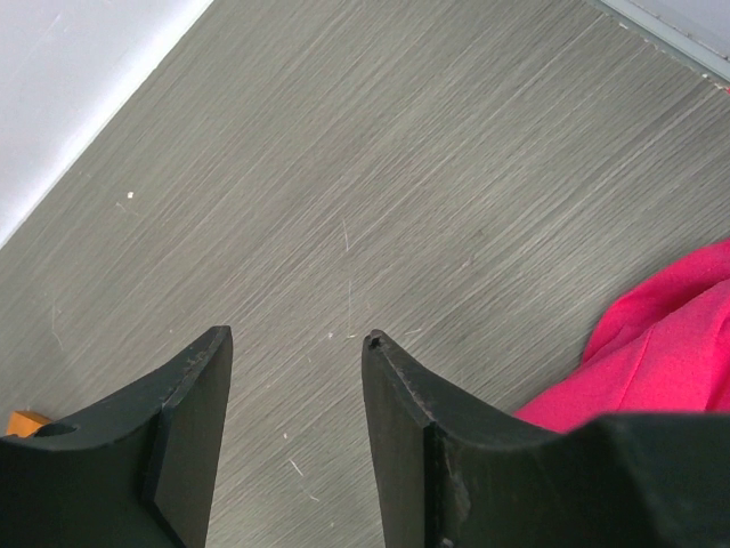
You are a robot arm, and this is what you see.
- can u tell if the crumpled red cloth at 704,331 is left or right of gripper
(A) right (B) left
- (A) right
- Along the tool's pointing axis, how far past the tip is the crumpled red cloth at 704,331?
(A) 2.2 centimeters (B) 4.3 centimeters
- (B) 4.3 centimeters
